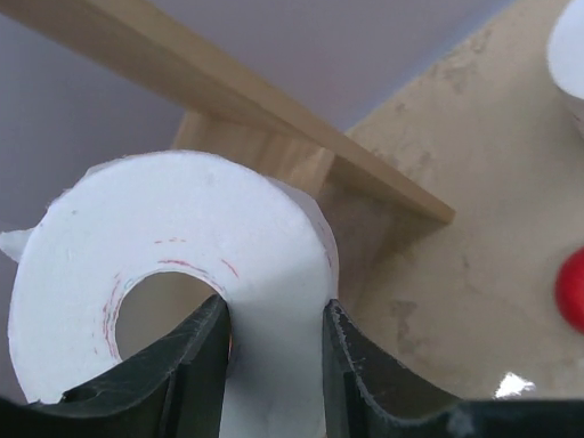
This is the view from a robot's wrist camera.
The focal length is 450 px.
The point at (220, 175) lies at roughly 0.139 m from the camera.
Measured from the camera, the farther of the point at (395, 317) and the point at (172, 38) is the point at (395, 317).
The distance between the lens and the shelf board at (213, 79) is 0.242 m.
Seen from the camera, the point at (526, 57) lies at a depth of 0.447 m.
Of the point at (459, 26) and the point at (191, 402), the one nearer the lens is the point at (191, 402).
From the lens, the point at (94, 94) is about 0.496 m away.
